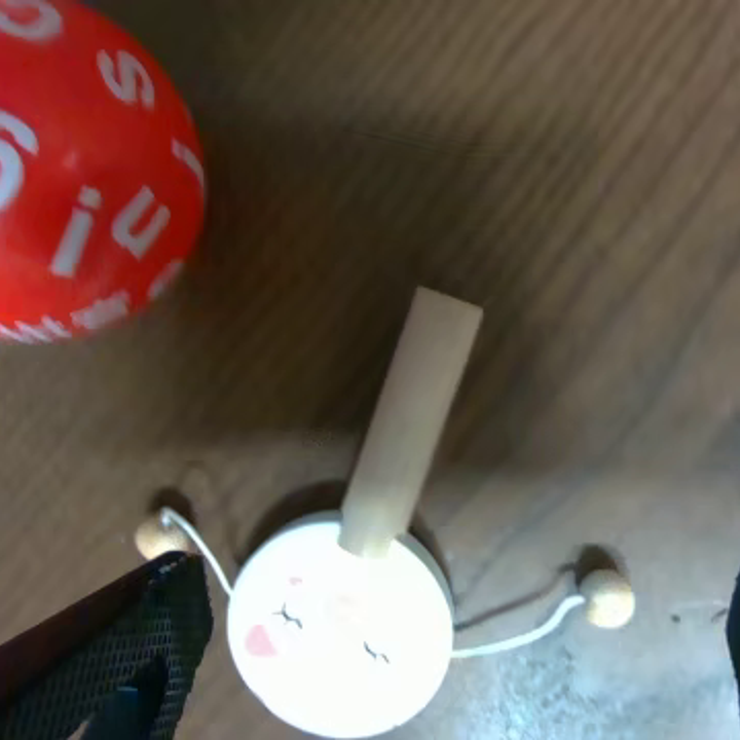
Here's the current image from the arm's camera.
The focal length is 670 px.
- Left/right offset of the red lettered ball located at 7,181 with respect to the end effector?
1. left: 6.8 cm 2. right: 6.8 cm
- 1. left: 6.8 cm
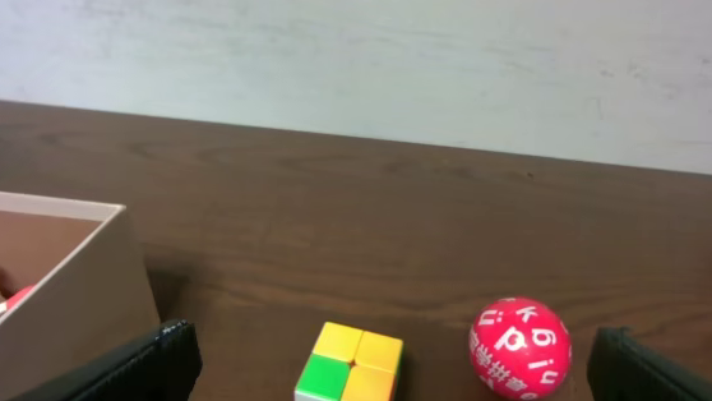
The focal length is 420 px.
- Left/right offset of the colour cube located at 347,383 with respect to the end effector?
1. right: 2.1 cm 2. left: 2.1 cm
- 2. left: 2.1 cm
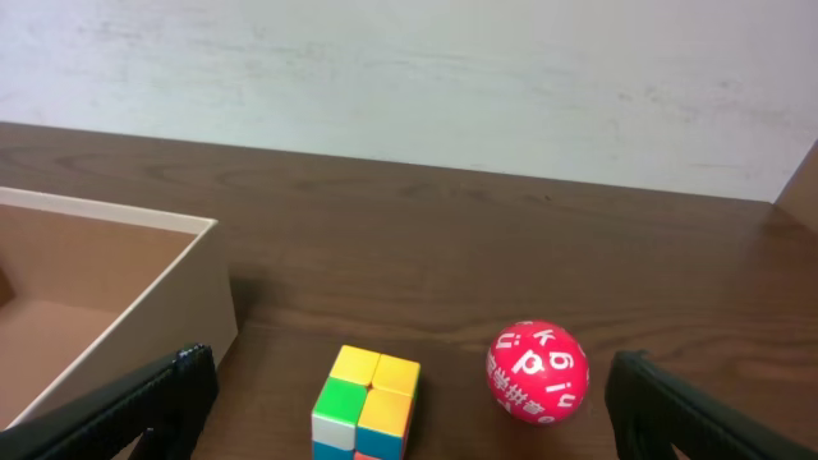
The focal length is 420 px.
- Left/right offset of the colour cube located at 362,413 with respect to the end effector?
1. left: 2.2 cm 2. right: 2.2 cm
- 1. left: 2.2 cm
